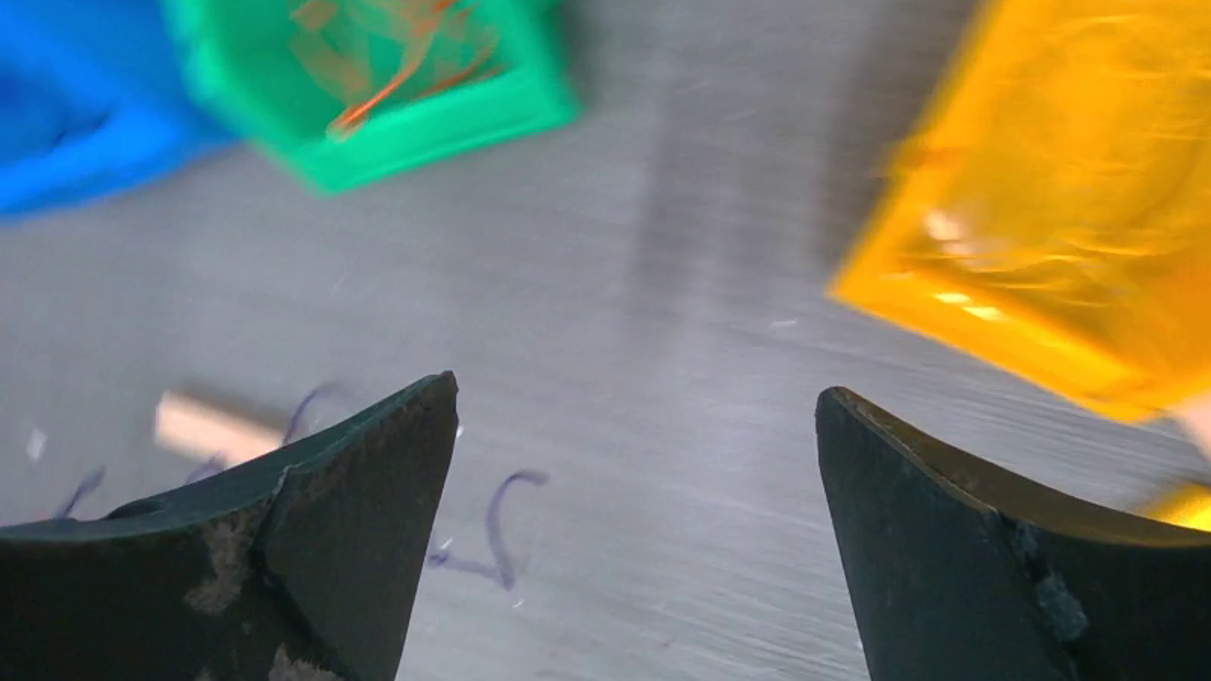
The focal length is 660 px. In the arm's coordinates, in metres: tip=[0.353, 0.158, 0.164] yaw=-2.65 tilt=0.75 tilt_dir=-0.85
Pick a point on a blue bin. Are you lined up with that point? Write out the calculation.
Blue bin: at (105, 126)
Going straight down, the gripper lands at: (708, 305)
Error right in the image ≈ -0.245 m
Error up in the image ≈ 0.076 m
Image right, in the arm's axes = (cos(yaw), sin(yaw)) = (cos(-2.65), sin(-2.65)) = (-0.882, -0.472)
Image up, in the arm's axes = (-sin(yaw), cos(yaw)) = (0.472, -0.882)
Move = error right * image right + error up * image up = -0.245 * (-0.882, -0.472) + 0.076 * (0.472, -0.882) = (0.252, 0.049) m
New position = tip + move = (0.353, 0.158) + (0.252, 0.049) = (0.605, 0.207) m
Distance to move = sqrt(0.252^2 + 0.049^2) = 0.257 m
Lined up (within 0.02 m)? 0.257 >= 0.02, so no
